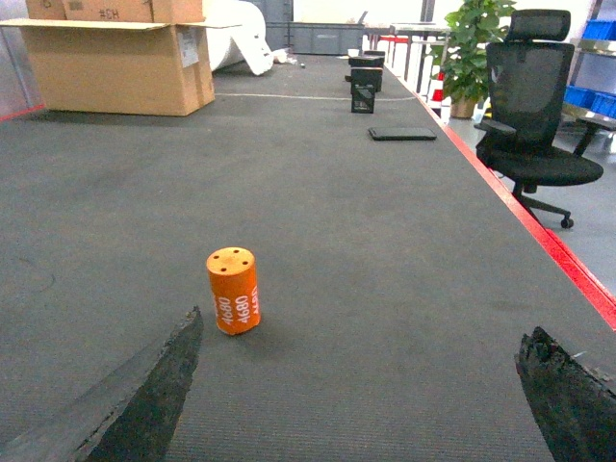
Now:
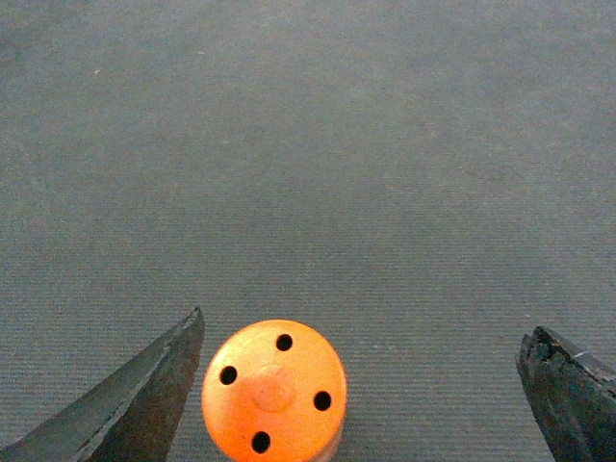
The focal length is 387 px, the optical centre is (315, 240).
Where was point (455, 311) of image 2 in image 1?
[321, 288]
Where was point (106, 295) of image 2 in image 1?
[157, 276]
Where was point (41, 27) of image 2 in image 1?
[127, 169]
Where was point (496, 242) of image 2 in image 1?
[349, 266]
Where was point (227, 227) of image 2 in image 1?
hidden
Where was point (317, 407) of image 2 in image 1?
[243, 263]
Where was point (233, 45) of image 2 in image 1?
[235, 183]
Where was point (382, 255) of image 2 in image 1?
[292, 268]
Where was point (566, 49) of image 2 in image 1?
[418, 194]
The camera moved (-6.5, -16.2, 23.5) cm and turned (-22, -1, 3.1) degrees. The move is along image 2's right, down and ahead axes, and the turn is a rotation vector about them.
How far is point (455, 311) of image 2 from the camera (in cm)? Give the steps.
Same point in image 1: (321, 288)
Lens distortion: small
Corrected for the turn = (321, 288) rotated by (22, 1, -3.1) degrees = (327, 136)
Shift in y = 136 - 311 = -175 px
Pixels from centre = 136 - 240 = -104 px
Depth = (focal length · move down - pixels from centre · move ahead) / shift = (387 · (-16.2) - (-104) · 23.5) / (-175) = (-6269.4 - (-2444)) / (-175) = -3825.4 / (-175) = 21.9 cm
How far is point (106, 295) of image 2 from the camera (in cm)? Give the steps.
Same point in image 1: (157, 276)
Lens distortion: small
Corrected for the turn = (157, 276) rotated by (22, 1, -3.1) degrees = (158, 133)
Shift in y = 133 - 295 = -162 px
Pixels from centre = 133 - 240 = -107 px
Depth = (focal length · move down - pixels from centre · move ahead) / shift = (387 · (-16.2) - (-107) · 23.5) / (-162) = (-6269.4 - (-2514.5)) / (-162) = -3754.9 / (-162) = 23.2 cm
